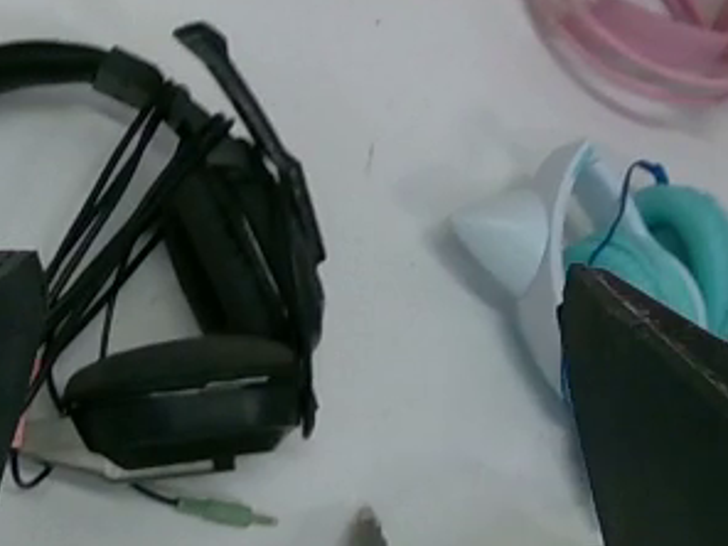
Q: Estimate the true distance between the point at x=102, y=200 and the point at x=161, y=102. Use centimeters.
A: Around 4.6 centimeters, point to point.
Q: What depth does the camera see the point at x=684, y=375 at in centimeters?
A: Maybe 9.8 centimeters.
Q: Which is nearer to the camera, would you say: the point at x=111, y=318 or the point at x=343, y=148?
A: I'd say the point at x=111, y=318.
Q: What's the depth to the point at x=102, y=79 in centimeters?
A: Approximately 37.9 centimeters.
